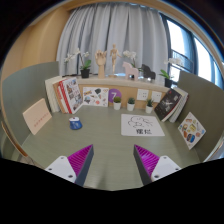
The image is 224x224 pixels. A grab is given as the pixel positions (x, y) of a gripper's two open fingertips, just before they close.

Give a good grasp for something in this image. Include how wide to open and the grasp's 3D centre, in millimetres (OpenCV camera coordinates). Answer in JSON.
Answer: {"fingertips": [[68, 126], [82, 122]], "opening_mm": 87, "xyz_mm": [-206, 73, 464]}

